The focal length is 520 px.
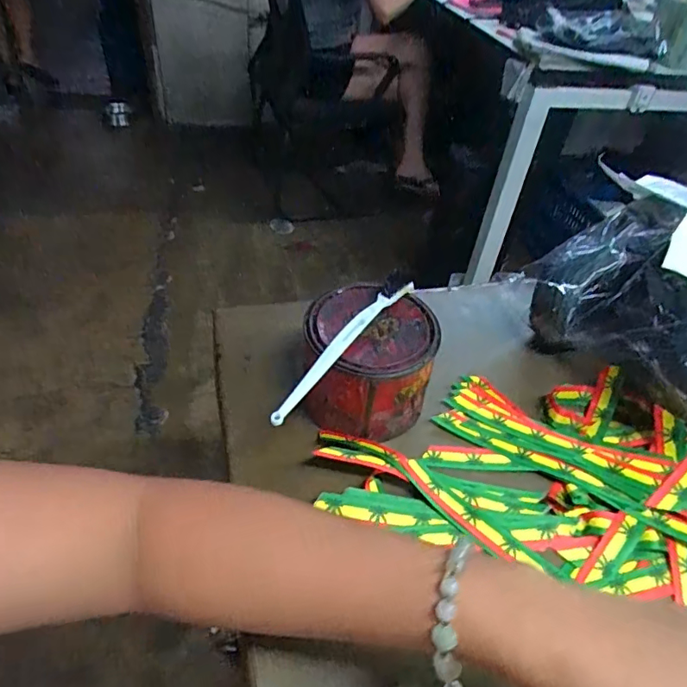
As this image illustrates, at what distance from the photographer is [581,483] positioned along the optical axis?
405 millimetres

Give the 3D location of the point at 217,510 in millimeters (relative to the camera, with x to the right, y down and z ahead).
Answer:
(-66, 87, 271)

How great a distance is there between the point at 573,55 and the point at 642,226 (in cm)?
81.3

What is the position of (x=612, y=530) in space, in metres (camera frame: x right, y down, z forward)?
(0.195, 0.135, 0.378)

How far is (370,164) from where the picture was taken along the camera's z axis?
93.16 inches

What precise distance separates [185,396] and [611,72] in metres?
1.279

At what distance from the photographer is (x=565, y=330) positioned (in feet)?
1.596

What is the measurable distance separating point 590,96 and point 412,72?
790 mm

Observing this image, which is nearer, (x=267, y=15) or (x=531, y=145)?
(x=531, y=145)

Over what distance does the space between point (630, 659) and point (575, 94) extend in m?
1.241

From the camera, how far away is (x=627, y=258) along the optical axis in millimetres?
475

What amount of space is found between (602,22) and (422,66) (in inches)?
28.47

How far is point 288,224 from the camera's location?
225.6 centimetres

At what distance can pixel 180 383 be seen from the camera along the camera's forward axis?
1.399m

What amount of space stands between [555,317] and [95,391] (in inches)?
50.47

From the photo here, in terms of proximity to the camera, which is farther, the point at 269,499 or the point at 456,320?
the point at 456,320

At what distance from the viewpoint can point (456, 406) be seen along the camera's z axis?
45.8 cm

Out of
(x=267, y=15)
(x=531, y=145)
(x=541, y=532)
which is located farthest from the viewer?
(x=267, y=15)

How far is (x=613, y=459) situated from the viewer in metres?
0.419

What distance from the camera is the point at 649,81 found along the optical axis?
1.166 metres

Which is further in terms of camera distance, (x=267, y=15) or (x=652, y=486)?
(x=267, y=15)

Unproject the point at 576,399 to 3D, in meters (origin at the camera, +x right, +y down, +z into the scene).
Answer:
(0.210, 0.050, 0.469)

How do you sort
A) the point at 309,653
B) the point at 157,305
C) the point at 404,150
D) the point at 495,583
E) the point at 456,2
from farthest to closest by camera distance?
1. the point at 404,150
2. the point at 157,305
3. the point at 456,2
4. the point at 309,653
5. the point at 495,583
